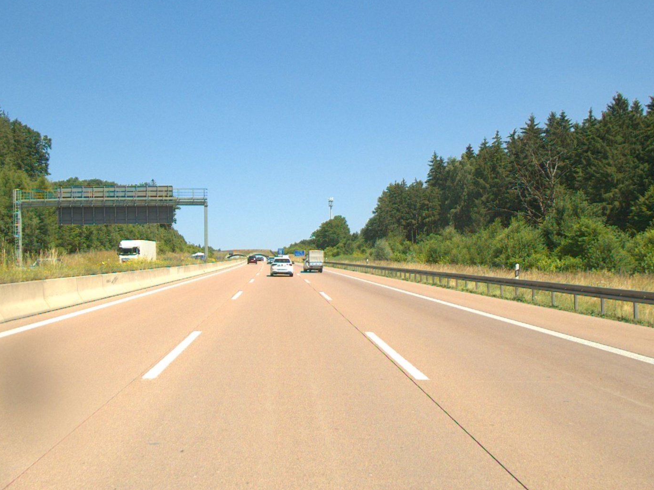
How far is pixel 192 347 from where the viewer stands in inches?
502

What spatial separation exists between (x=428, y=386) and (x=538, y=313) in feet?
42.6

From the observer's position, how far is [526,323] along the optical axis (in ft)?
58.9

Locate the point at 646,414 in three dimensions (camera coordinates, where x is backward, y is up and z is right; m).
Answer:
(-7.70, -1.61, 3.16)

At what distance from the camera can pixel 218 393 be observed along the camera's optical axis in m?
8.63

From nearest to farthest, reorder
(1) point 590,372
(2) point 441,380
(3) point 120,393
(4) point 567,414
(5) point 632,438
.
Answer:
(5) point 632,438 < (4) point 567,414 < (3) point 120,393 < (2) point 441,380 < (1) point 590,372

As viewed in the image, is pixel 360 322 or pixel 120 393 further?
pixel 360 322

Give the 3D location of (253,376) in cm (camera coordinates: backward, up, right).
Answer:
(-974, -161, -94)

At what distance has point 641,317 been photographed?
19906 millimetres

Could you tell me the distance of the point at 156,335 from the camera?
1459 cm

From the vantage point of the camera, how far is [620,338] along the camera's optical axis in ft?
49.2

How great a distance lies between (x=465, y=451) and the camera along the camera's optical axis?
616 centimetres

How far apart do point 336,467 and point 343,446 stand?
534 millimetres

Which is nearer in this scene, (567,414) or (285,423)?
(285,423)

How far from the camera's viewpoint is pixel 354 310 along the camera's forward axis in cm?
2175

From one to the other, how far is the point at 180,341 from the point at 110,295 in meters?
15.0

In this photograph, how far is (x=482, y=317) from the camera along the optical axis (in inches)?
777

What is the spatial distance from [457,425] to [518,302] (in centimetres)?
2038

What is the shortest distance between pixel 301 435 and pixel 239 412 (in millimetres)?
1179

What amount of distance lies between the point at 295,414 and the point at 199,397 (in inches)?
53.9

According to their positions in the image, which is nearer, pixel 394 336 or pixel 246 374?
pixel 246 374

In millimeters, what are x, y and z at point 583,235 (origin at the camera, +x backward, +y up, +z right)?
(-76800, 893, 25405)

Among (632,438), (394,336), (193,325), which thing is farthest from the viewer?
(193,325)
